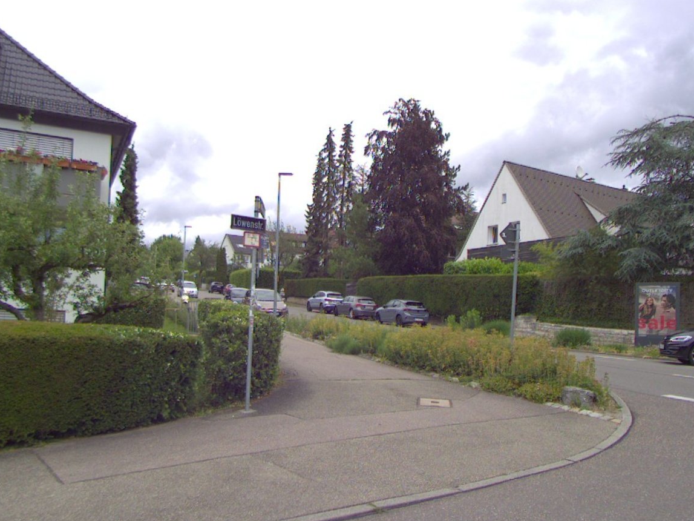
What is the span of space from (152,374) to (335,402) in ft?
8.40

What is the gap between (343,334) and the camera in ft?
56.3

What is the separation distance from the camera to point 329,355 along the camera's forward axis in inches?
556

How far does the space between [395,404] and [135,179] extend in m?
50.0

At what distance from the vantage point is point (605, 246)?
88.0 ft

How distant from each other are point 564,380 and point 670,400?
1.77 meters

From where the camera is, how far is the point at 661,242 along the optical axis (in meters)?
28.8

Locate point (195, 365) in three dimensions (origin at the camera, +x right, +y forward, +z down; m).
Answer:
(-2.15, 8.23, 1.42)

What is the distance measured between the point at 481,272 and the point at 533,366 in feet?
67.7

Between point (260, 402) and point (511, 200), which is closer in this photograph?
point (260, 402)

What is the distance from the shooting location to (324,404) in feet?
27.0

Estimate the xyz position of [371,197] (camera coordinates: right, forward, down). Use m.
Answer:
(2.27, 57.57, -5.67)

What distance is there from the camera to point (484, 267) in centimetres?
3509

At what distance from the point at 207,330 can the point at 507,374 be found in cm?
545

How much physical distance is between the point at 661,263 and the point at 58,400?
25247 mm

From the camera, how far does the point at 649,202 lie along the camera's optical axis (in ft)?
82.3

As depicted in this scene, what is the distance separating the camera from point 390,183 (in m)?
55.6

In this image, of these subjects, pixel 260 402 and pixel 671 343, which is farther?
pixel 671 343

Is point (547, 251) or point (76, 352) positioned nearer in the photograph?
point (76, 352)

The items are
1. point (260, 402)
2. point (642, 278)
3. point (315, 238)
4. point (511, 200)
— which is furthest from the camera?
point (315, 238)

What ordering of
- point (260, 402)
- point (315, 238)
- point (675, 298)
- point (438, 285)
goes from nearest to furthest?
point (260, 402), point (675, 298), point (438, 285), point (315, 238)

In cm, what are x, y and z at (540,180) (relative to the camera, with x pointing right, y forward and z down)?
(1384, 4435, -548)

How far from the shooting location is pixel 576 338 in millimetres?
22570
